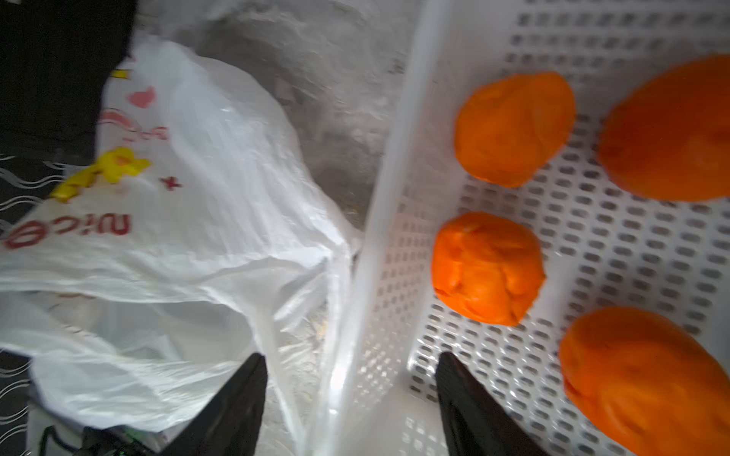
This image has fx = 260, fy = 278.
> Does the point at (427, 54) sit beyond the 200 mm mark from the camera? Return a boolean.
False
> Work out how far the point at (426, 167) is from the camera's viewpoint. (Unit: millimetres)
About 176 mm
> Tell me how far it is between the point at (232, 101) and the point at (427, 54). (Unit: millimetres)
About 170 mm
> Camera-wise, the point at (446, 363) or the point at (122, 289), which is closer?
The point at (446, 363)
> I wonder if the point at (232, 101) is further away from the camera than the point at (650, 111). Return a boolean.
True
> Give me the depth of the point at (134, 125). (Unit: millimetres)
About 241 mm
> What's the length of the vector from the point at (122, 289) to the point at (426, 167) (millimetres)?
About 247 mm
